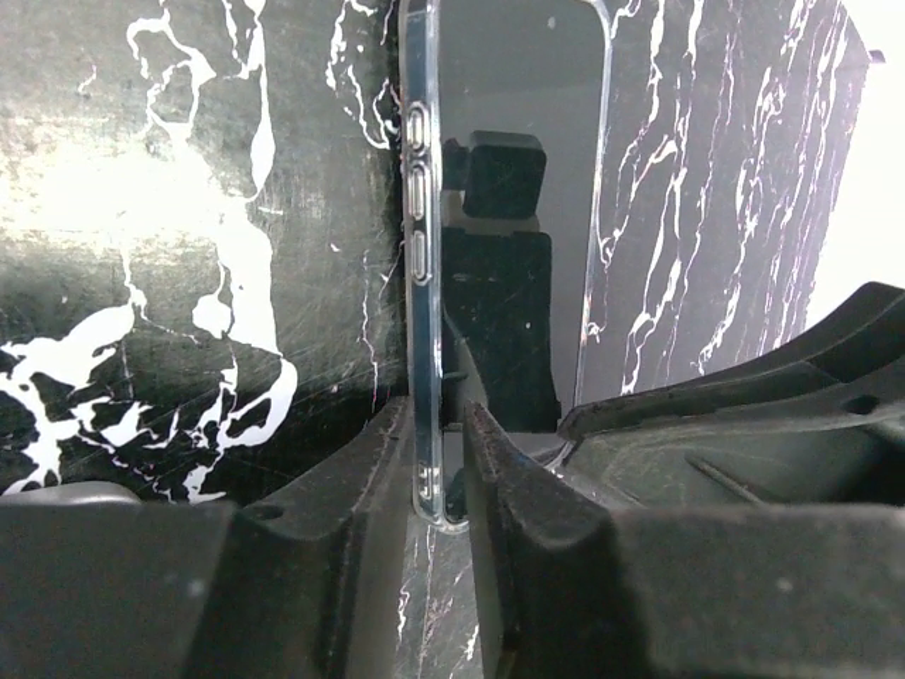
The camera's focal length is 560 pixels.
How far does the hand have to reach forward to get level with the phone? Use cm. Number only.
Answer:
5.3
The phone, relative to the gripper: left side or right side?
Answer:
right
